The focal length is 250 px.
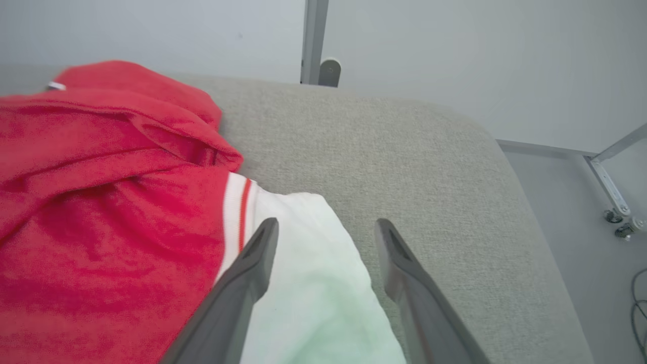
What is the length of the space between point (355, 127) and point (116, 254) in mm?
234

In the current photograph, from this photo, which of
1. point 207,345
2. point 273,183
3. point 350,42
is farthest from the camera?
point 350,42

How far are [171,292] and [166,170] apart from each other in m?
0.09

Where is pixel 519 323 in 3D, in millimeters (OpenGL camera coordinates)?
(155, -111, -189)

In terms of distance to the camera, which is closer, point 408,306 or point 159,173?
point 408,306

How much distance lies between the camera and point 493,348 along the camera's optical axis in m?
0.17

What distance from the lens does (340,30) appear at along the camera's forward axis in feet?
1.39

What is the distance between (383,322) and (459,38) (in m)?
0.51

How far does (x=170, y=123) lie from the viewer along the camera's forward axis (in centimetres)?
17.9

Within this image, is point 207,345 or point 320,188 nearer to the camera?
point 207,345

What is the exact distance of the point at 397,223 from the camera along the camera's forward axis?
0.707 feet

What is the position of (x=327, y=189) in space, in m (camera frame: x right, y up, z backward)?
(0.006, -0.008, -0.220)

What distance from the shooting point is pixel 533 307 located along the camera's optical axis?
0.652 ft

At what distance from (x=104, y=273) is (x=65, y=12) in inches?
16.56

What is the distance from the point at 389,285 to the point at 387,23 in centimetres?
46.4

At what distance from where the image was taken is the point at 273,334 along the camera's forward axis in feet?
0.51

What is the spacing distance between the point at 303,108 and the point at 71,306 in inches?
9.66

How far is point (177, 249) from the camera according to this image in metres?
0.17

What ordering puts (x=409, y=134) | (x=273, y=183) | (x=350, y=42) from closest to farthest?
(x=273, y=183) → (x=409, y=134) → (x=350, y=42)

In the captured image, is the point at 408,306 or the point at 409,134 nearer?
the point at 408,306

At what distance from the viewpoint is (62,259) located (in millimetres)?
151

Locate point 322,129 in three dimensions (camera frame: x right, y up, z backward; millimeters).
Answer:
(1, 54, -264)

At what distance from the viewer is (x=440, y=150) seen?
282 millimetres
